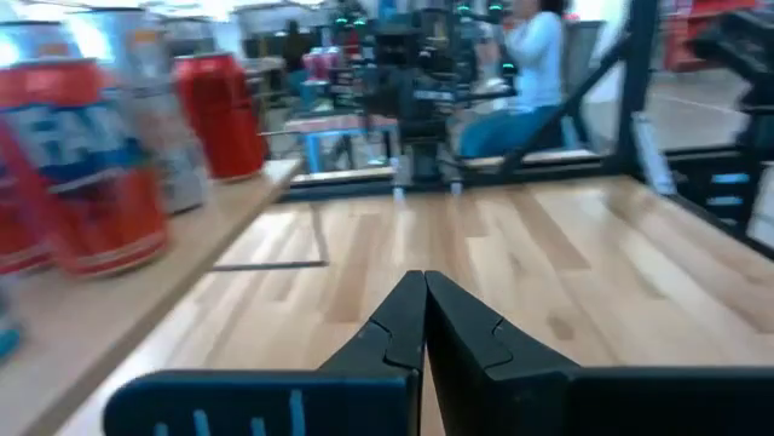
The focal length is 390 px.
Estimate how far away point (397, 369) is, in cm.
5.7
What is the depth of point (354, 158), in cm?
288.1
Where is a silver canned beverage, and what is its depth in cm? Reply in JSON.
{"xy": [116, 32], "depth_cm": 27.4}
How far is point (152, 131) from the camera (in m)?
0.30
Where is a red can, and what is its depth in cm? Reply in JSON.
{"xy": [211, 78], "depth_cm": 35.8}
